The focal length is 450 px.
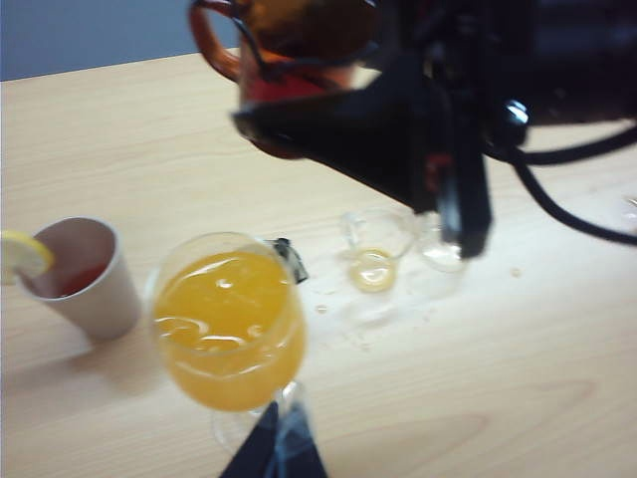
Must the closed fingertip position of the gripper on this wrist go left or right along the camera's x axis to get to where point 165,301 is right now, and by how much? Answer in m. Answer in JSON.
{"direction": "left", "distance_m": 0.068}

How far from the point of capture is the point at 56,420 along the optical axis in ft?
1.186

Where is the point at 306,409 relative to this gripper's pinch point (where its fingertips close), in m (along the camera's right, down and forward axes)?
(-0.008, 0.101, 0.277)

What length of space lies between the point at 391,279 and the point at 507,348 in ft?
0.394

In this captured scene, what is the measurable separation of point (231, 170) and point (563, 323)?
0.382 m

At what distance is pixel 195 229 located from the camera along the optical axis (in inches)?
18.72

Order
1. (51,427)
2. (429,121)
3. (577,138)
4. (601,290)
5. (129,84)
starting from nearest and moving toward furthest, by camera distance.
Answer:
(429,121)
(51,427)
(601,290)
(577,138)
(129,84)

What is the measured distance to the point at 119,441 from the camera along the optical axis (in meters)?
0.354

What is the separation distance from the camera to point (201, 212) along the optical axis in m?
0.488

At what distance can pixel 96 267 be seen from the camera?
0.396 meters

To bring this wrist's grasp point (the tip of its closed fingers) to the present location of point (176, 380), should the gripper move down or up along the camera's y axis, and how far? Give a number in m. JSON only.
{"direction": "down", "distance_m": 0.030}

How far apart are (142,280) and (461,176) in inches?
14.40

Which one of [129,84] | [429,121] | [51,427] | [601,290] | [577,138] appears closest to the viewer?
[429,121]

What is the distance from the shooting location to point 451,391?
384 millimetres

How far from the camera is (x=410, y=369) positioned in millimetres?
394

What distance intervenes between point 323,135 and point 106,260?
0.290 meters

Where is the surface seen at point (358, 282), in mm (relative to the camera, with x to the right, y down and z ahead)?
(31, 41, 443)

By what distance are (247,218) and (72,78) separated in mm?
352

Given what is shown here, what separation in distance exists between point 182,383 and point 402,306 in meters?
0.256

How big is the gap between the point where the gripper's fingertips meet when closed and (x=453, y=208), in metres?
0.091

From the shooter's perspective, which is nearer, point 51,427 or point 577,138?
point 51,427

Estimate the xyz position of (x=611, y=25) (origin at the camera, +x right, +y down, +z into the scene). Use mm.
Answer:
(99, -75, 158)

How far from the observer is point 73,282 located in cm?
39.2

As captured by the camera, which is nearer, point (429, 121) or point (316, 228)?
point (429, 121)

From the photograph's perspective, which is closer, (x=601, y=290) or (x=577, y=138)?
(x=601, y=290)

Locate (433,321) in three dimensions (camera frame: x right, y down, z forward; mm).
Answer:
(99, 75, 422)

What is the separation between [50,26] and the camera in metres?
0.573
